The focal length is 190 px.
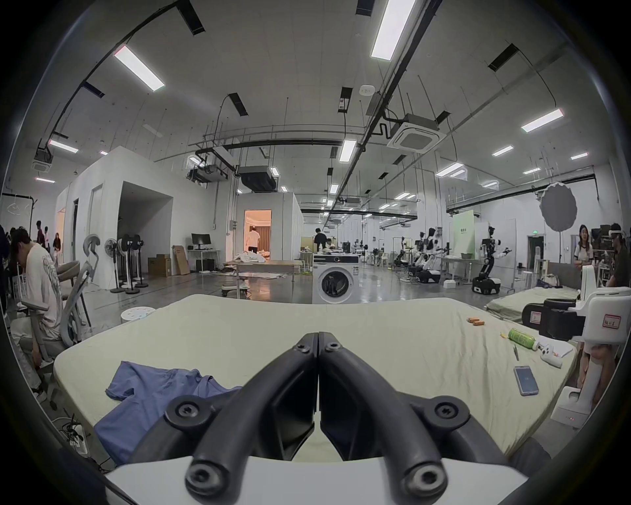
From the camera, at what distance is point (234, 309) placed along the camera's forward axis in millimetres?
997

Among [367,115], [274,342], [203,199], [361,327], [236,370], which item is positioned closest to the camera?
[236,370]

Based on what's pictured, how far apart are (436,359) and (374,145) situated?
8.283m

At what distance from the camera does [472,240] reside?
4092mm

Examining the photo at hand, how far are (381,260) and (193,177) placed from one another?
8.617 m

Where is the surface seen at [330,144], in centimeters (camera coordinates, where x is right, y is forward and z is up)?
(40.0, 455.3, 298.6)

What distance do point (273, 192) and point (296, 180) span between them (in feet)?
7.679

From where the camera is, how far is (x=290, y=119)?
17.650ft

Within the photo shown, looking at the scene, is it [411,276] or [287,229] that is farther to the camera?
[287,229]

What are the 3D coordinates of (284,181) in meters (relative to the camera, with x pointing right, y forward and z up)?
(-1.659, 9.092, 3.701)

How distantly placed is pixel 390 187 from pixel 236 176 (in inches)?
289.13

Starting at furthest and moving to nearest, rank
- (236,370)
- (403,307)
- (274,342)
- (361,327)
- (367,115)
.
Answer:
(367,115), (403,307), (361,327), (274,342), (236,370)

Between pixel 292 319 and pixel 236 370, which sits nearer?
pixel 236 370

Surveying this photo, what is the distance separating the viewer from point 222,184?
252.09 inches

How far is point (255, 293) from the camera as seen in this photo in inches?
141.73

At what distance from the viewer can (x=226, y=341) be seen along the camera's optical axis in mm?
636

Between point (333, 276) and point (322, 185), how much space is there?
24.834ft

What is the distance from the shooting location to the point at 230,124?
208.85 inches

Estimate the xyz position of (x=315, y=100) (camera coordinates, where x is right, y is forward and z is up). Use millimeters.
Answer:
(-37, 4439, 4630)

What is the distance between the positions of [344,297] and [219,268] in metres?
5.633

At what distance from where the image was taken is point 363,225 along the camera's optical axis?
28.641 feet

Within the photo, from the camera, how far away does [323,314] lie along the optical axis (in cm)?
102.7

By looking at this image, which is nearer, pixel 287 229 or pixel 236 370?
pixel 236 370
